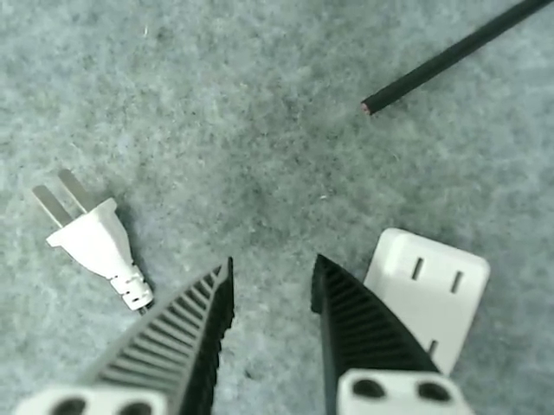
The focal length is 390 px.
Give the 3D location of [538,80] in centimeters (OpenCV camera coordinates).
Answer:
(8.0, -3.6, 11.6)

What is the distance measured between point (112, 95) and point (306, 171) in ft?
0.220

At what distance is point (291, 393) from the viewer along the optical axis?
13.2 centimetres

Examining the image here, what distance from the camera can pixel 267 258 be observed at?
0.128 metres

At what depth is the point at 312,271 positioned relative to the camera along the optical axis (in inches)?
5.00

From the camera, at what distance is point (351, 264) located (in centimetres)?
12.6

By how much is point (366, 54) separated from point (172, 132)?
0.211 ft

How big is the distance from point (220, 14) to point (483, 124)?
0.086m

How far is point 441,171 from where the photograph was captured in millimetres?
121

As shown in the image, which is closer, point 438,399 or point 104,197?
point 438,399

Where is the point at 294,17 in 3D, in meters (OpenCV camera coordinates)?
(0.008, -0.055, 0.119)

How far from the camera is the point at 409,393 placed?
72mm

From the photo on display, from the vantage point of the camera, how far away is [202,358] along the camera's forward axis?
0.286ft

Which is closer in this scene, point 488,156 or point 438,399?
point 438,399

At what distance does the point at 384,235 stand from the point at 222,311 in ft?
0.176

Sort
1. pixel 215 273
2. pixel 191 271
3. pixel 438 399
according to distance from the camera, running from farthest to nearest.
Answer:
pixel 191 271, pixel 215 273, pixel 438 399

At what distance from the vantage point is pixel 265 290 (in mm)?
129

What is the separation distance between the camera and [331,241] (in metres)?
0.125

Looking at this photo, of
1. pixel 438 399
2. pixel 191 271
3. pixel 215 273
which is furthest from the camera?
pixel 191 271

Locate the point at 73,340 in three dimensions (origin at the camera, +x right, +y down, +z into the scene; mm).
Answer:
(-67, 48, 137)

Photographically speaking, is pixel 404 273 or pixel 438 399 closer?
pixel 438 399

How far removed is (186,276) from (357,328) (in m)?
0.062
